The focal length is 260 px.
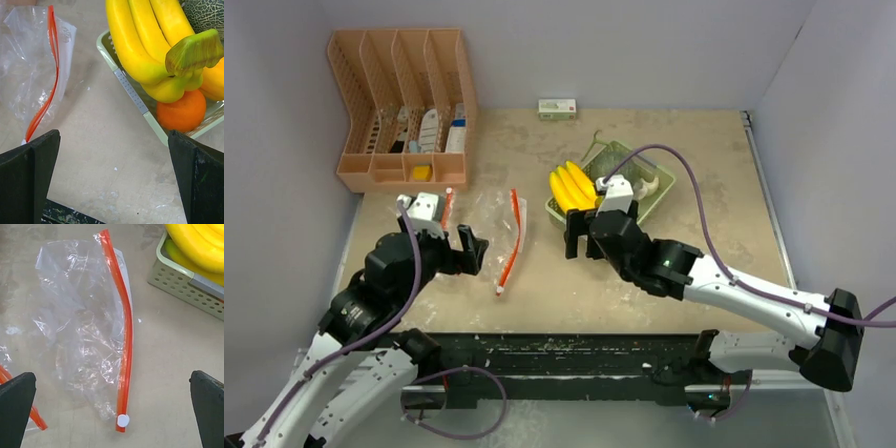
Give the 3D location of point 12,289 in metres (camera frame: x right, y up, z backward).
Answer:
(-0.150, 0.071, -0.405)

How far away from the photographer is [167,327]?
1.404 ft

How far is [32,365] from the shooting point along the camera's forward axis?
374 mm

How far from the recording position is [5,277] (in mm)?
410

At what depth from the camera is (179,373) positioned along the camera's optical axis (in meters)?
0.41

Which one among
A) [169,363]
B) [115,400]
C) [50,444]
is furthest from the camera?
[169,363]

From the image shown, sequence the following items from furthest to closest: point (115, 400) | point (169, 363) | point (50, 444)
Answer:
point (169, 363) → point (115, 400) → point (50, 444)

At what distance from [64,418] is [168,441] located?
0.488 ft

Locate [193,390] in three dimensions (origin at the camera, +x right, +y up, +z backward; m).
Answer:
(0.045, -0.030, -0.144)

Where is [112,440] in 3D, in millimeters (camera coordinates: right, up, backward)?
(0, -141, -359)

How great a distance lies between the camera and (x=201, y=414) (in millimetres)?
127

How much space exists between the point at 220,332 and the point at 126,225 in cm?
25.8

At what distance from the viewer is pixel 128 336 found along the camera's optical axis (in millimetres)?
357

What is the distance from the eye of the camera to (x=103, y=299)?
1.297 feet

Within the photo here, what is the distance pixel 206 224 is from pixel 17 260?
29.7cm

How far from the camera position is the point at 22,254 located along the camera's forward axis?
0.43m

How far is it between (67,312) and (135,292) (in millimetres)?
118

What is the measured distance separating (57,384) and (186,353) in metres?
0.20

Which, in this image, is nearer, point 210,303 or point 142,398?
point 142,398

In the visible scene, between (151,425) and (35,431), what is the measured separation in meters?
0.16

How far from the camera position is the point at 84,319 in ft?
1.34

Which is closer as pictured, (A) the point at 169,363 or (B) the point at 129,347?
(B) the point at 129,347

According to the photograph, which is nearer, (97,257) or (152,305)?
(97,257)
